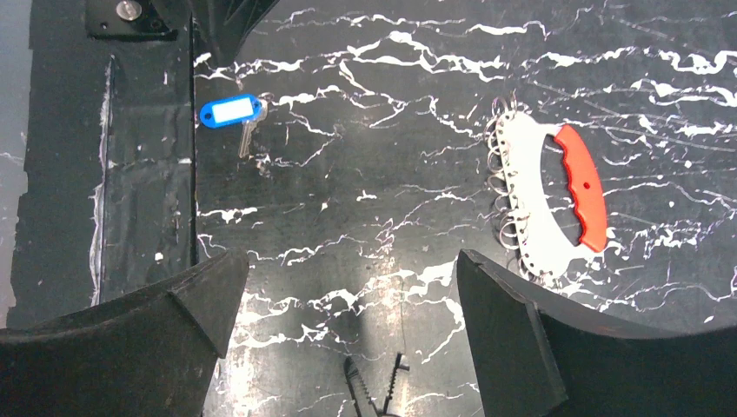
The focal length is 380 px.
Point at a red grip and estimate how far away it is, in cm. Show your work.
Position in the image: (584, 184)
Edge pixels: (568, 125), (600, 251)
Apparent size = √((600 − 568)² + (251 − 125)²) = 130 px
Actual size ≈ 11.7 cm
Depth = focal length × actual size / apparent size = 380 × 11.7 / 130 = 34.2 cm
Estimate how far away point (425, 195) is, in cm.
31.4
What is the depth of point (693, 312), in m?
0.318
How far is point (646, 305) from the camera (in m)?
0.314
